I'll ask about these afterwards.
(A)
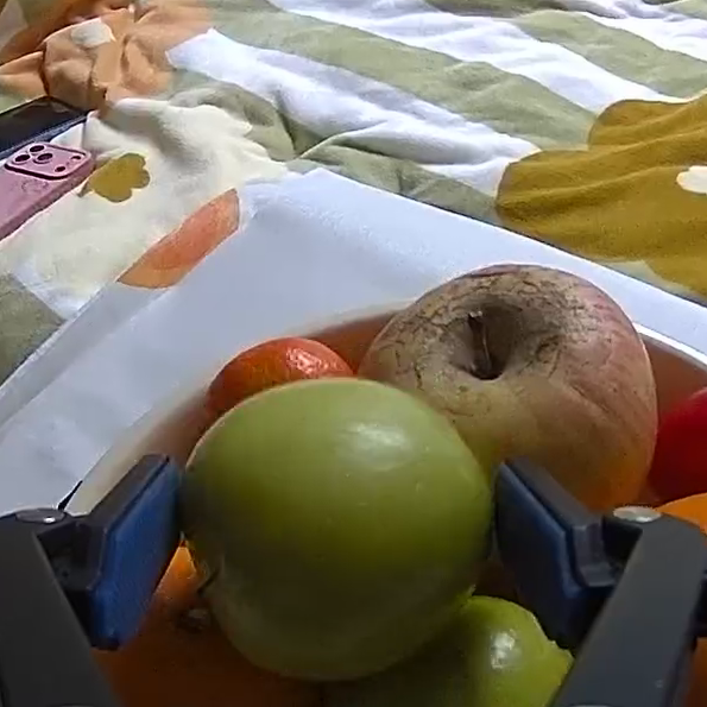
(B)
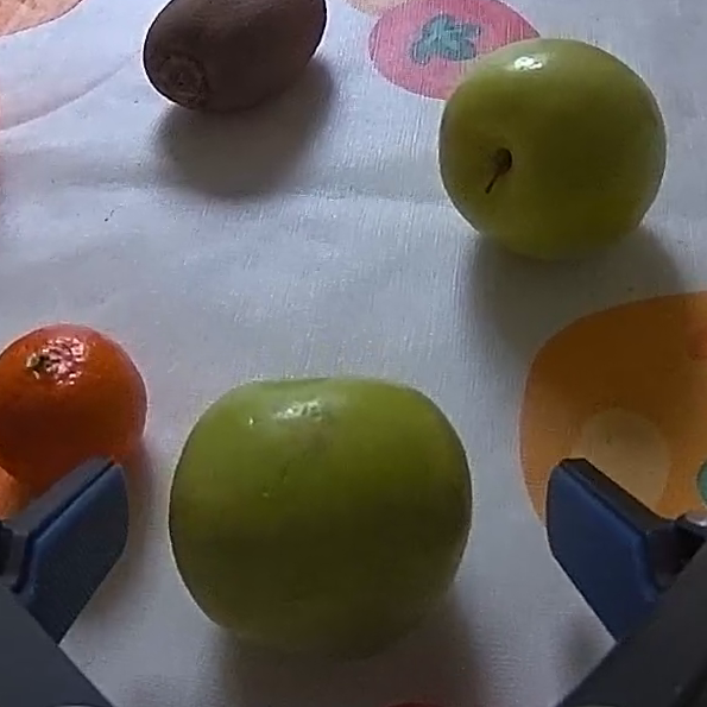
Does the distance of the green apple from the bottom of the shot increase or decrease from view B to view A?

decrease

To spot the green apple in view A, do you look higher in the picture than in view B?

no

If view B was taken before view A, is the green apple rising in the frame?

no

